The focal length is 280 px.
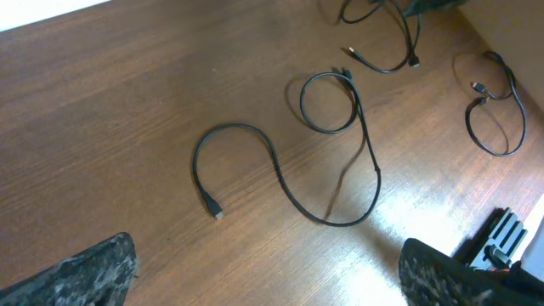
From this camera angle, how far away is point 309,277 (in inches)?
16.96

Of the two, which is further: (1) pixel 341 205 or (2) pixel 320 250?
(1) pixel 341 205

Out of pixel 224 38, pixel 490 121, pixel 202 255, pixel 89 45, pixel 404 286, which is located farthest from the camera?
pixel 490 121

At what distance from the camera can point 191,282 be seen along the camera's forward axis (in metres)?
0.383

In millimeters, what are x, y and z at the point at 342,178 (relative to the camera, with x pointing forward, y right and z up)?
(498, 125, -46)

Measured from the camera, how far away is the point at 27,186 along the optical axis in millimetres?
361

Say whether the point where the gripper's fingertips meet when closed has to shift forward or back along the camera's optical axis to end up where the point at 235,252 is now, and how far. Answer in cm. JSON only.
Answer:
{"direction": "forward", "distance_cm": 31.5}

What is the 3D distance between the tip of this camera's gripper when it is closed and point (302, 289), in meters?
0.374

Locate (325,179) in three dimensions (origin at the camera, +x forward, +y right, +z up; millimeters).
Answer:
(488, 92, -46)

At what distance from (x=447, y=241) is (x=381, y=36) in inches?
18.15

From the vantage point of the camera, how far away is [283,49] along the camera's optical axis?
544mm

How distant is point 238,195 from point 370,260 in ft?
0.825

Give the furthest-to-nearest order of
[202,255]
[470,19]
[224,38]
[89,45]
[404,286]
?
1. [470,19]
2. [224,38]
3. [89,45]
4. [202,255]
5. [404,286]

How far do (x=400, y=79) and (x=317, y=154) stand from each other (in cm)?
28.8

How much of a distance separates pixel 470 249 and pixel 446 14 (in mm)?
601

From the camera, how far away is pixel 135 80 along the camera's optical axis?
1.452ft

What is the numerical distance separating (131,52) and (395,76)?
1.744ft

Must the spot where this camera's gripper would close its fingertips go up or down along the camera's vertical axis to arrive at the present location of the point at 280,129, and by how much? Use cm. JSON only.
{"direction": "up", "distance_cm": 7.6}

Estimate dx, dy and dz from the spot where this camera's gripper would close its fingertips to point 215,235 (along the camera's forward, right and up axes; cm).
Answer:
(31.4, -8.4, -8.8)

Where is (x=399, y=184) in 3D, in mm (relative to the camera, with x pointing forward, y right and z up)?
(530, 244, -59)

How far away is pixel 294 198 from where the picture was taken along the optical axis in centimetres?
46.1

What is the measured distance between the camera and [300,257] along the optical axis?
1.429ft

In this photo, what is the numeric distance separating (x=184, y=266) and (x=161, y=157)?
0.532 feet

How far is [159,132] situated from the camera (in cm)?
42.9

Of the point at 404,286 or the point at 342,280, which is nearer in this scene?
the point at 404,286

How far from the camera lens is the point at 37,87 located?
0.398 metres
